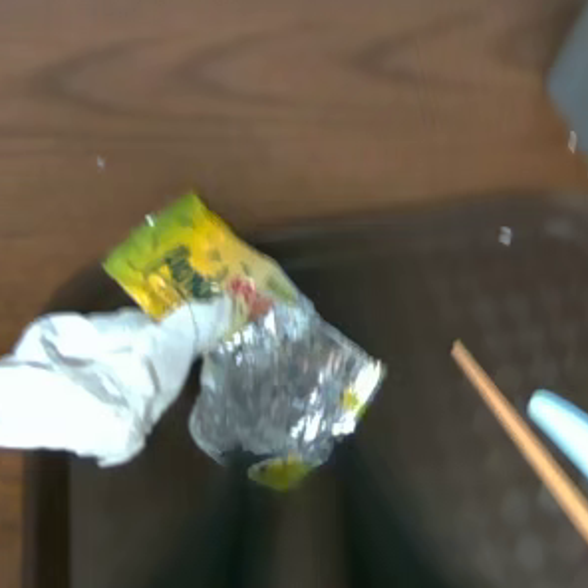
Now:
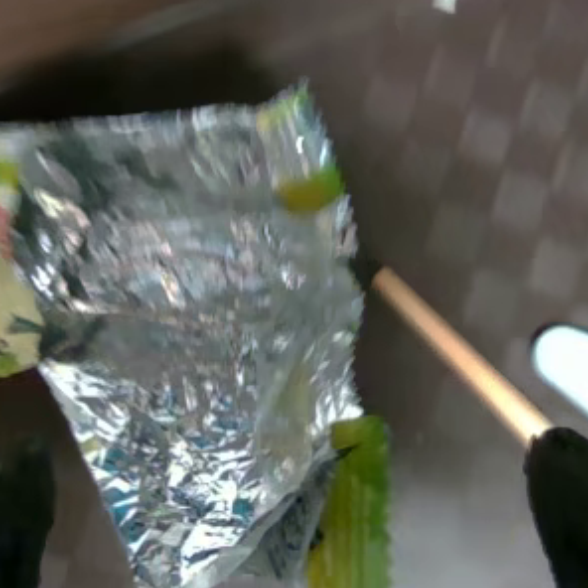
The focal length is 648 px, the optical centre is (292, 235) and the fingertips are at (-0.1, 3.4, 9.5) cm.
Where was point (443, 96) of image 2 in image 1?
[498, 282]
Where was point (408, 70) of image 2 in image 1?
[482, 266]
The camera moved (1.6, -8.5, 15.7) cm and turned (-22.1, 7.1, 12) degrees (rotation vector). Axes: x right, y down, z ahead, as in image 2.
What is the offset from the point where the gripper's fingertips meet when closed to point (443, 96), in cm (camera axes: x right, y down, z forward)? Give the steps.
Same point in image 1: (498, 282)
Lens distortion: small
With the camera's turn undone = (498, 282) rotated by (22.1, -7.1, -12) degrees = (400, -9)
Parallax in y = -9 - 96 = -105 px
Pixels from centre = -9 - 235 = -244 px
Depth = (focal length * move down - pixels from centre * move ahead) / parallax = (648 * (-8.5) - (-244) * 15.7) / (-105) = (-5508 - (-3830.8)) / (-105) = -1677.2 / (-105) = 16.0 cm
Right of the camera = (x - centre x) * depth / focal length = (443 - 292) * 16.0 / 648 = 3.7 cm
Down from the camera = (y - centre y) * depth / focal length = (96 - 235) * 16.0 / 648 = -3.4 cm
From the fingertips = (right, down, depth) - fingertips = (3.7, -3.4, 16.0) - (-0.1, 3.4, 9.5) = (3.8, -6.8, 6.5) cm
Between the fingers? no
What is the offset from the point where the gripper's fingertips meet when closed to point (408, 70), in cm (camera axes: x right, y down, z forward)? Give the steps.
Same point in image 1: (482, 266)
Lens distortion: small
With the camera's turn undone = (482, 266) rotated by (22.1, -7.1, -12) degrees = (382, -23)
Parallax in y = -23 - 70 = -93 px
Pixels from centre = -23 - 235 = -258 px
Depth = (focal length * move down - pixels from centre * move ahead) / parallax = (648 * (-8.5) - (-258) * 15.7) / (-93) = (-5508 - (-4050.6)) / (-93) = -1457.4 / (-93) = 15.7 cm
Right of the camera = (x - centre x) * depth / focal length = (408 - 292) * 15.7 / 648 = 2.8 cm
Down from the camera = (y - centre y) * depth / focal length = (70 - 235) * 15.7 / 648 = -4.0 cm
From the fingertips = (right, down, depth) - fingertips = (2.8, -4.0, 15.7) - (-0.1, 3.4, 9.5) = (2.9, -7.4, 6.2) cm
Between the fingers? no
